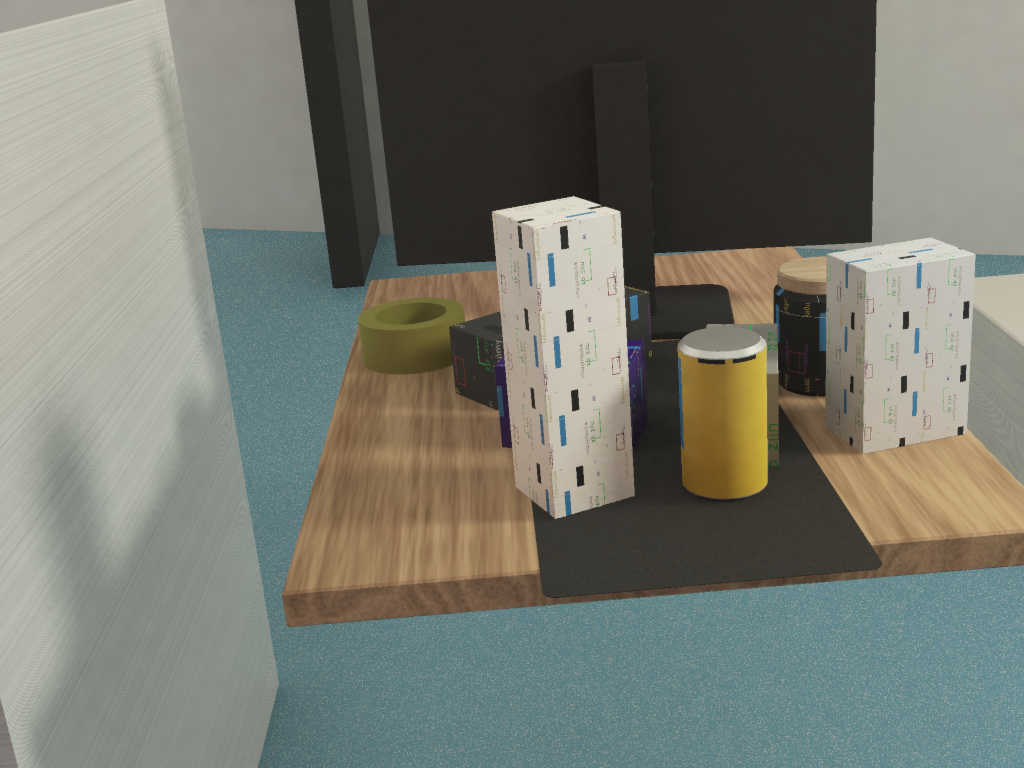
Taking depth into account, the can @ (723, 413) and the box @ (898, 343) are 0.17 m apart.
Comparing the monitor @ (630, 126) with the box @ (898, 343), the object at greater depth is the monitor.
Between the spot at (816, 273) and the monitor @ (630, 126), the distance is 0.29 m.
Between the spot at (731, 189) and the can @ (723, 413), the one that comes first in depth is the can @ (723, 413).
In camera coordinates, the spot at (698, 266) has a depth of 1.60 m.
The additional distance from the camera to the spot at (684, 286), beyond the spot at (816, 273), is 0.35 m.
